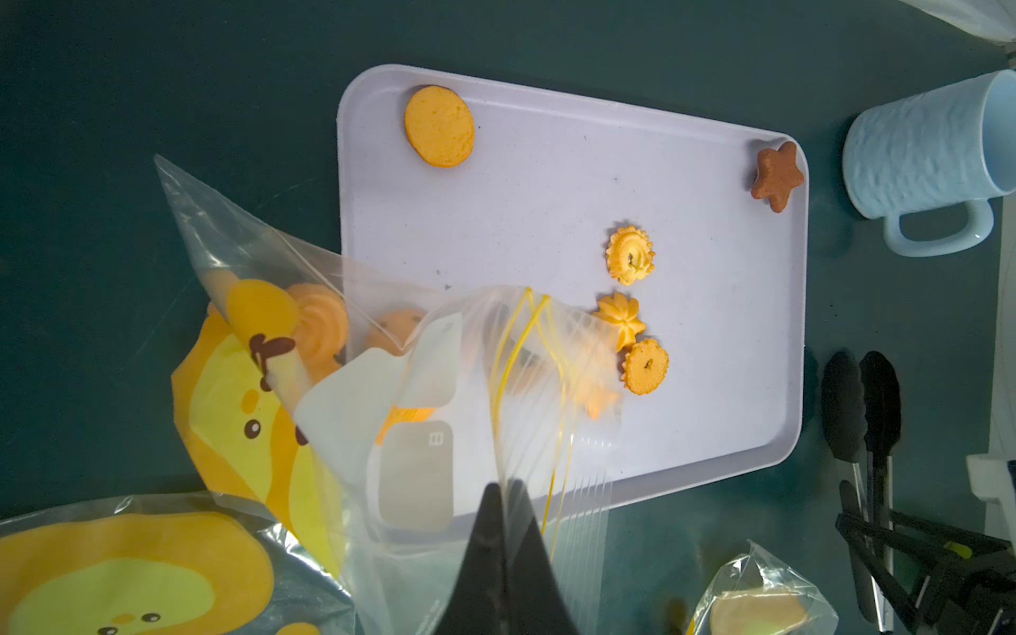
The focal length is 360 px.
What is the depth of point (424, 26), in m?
0.209
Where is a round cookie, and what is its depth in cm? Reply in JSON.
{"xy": [439, 117], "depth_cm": 20.7}
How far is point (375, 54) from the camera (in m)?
0.201
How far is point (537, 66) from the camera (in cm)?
23.4
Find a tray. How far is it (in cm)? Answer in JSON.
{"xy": [577, 168], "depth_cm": 24.6}
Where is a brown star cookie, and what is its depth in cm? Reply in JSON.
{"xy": [781, 177], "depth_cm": 29.2}
